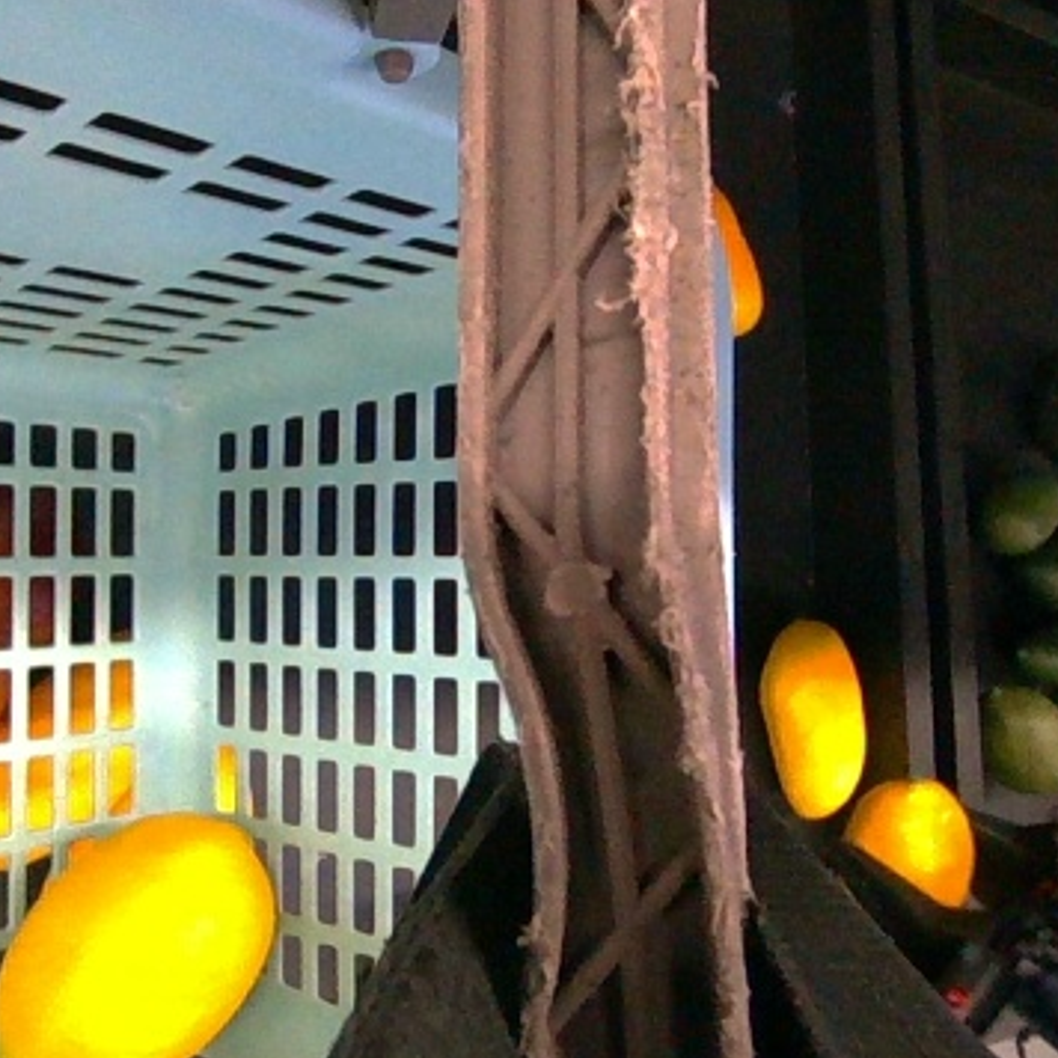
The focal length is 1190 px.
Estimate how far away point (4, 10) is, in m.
0.173
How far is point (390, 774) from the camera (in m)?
0.330
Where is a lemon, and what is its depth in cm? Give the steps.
Location: (135, 958)
Endpoints: (35, 898), (228, 1026)
Span in pixels = √((228 - 35)² + (1026 - 898)²) = 232 px
True span ≈ 6.7 cm
Depth = focal length × true span / span in pixels = 1190 × 6.7 / 232 = 34.4 cm
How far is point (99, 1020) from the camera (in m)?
0.321
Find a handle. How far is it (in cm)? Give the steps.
Location: (586, 387)
Endpoints: (458, 515), (728, 502)
Span in pixels = √((728 - 458)² + (515 - 502)²) = 270 px
True span ≈ 1.7 cm
Depth = focal length × true span / span in pixels = 1190 × 1.7 / 270 = 7.5 cm
